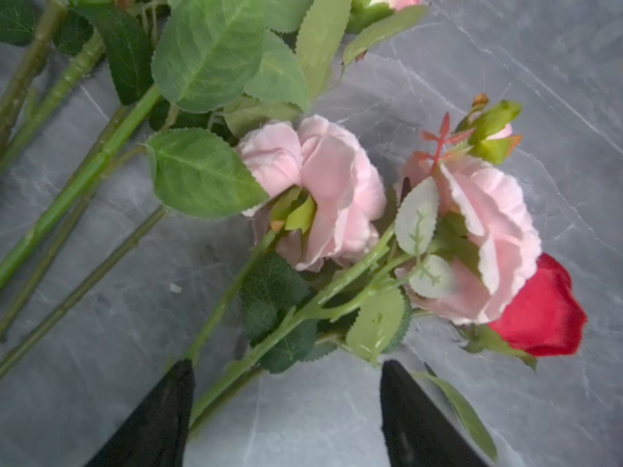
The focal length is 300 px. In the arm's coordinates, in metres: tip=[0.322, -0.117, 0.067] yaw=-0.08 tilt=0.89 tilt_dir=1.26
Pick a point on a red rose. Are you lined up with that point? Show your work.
Red rose: at (539, 306)
Where the gripper would land, going straight down: (265, 371)
Offset right in the image ≈ 0.133 m
Offset up in the image ≈ 0.025 m
Image right, in the arm's axes = (cos(yaw), sin(yaw)) = (cos(-0.08), sin(-0.08)) = (0.997, -0.080)
Image up, in the arm's axes = (-sin(yaw), cos(yaw)) = (0.080, 0.997)
Move = offset right * image right + offset up * image up = 0.133 * (0.997, -0.080) + 0.025 * (0.080, 0.997) = (0.135, 0.014) m
Target = tip + move = (0.322, -0.117) + (0.135, 0.014) = (0.457, -0.103) m
Distance to move = sqrt(0.135^2 + 0.014^2) = 0.136 m
Lined up (within 0.02 m)? 0.136 >= 0.02, so no
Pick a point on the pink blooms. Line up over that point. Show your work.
Pink blooms: at (324, 194)
Where the gripper would land, going straight down: (265, 371)
Offset right in the image ≈ 0.020 m
Offset up in the image ≈ 0.066 m
Image right, in the arm's axes = (cos(yaw), sin(yaw)) = (cos(-0.08), sin(-0.08)) = (0.997, -0.080)
Image up, in the arm's axes = (-sin(yaw), cos(yaw)) = (0.080, 0.997)
Move = offset right * image right + offset up * image up = 0.020 * (0.997, -0.080) + 0.066 * (0.080, 0.997) = (0.025, 0.064) m
Target = tip + move = (0.322, -0.117) + (0.025, 0.064) = (0.347, -0.053) m
Distance to move = sqrt(0.025^2 + 0.064^2) = 0.069 m
Already lined up (within 0.02 m)? 0.069 >= 0.02, so no
